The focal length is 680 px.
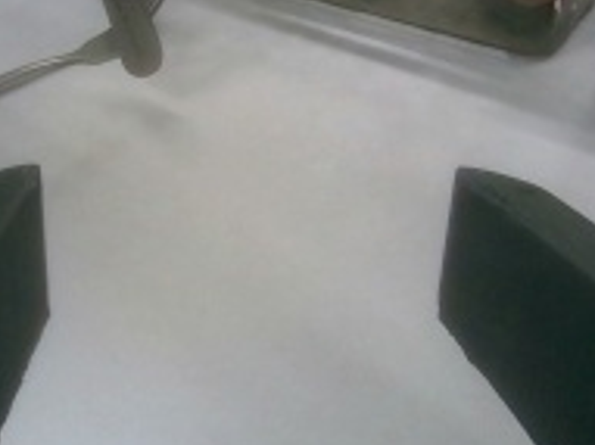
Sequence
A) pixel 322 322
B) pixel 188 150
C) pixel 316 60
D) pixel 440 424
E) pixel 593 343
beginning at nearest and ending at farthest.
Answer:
1. pixel 593 343
2. pixel 440 424
3. pixel 322 322
4. pixel 188 150
5. pixel 316 60

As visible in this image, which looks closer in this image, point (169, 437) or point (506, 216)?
point (506, 216)

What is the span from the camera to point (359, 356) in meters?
0.20

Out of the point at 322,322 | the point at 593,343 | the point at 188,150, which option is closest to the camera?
the point at 593,343

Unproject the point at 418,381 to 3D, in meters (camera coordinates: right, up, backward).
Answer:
(0.032, -0.043, -0.196)

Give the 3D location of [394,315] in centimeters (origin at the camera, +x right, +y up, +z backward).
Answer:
(2.7, -2.7, -20.9)

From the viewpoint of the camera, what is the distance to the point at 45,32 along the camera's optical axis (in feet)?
1.11

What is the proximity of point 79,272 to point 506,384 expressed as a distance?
17.4 centimetres

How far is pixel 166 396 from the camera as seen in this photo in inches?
7.92

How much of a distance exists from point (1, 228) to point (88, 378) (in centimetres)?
14.3

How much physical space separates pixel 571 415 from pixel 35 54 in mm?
312

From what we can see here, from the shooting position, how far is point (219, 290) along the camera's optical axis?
0.22 meters

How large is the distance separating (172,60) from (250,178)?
8.8 centimetres

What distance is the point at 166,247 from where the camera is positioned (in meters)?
0.24

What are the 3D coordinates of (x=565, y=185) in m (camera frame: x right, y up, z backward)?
(0.083, 0.013, -0.230)

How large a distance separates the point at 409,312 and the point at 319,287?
0.03 metres

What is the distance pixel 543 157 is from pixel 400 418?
103 millimetres

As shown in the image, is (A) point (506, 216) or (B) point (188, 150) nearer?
(A) point (506, 216)

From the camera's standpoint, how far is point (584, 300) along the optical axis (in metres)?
0.08

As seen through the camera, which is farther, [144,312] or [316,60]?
[316,60]

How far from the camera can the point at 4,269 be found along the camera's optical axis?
0.08m

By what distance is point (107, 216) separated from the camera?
0.25m

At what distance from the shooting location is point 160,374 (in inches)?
8.12
